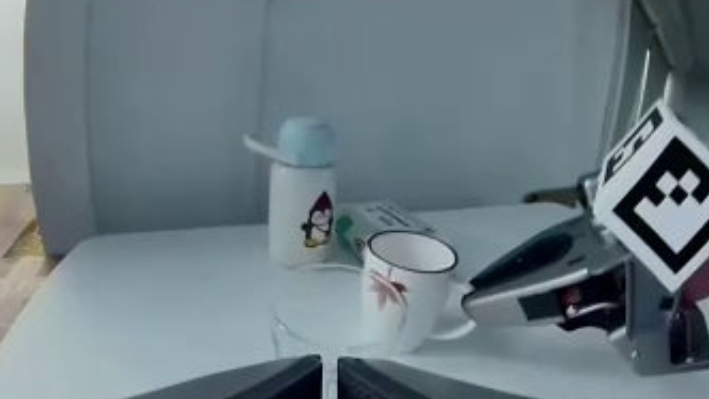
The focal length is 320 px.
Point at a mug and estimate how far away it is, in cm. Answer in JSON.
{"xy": [411, 295], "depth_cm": 23.6}
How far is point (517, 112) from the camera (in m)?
0.897
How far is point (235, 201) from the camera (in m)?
0.569
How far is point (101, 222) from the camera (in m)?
0.465
